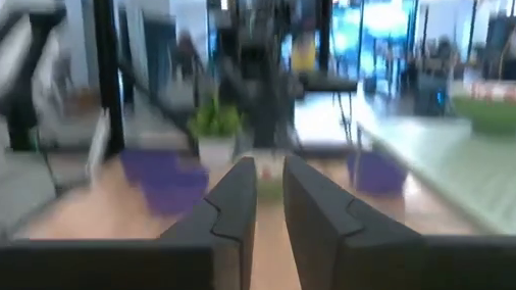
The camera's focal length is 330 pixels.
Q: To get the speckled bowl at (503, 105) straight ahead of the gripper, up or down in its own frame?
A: down
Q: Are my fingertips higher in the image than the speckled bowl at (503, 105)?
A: no
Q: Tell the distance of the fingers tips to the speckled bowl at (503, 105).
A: 407 mm
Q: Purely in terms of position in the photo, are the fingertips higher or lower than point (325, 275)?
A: higher
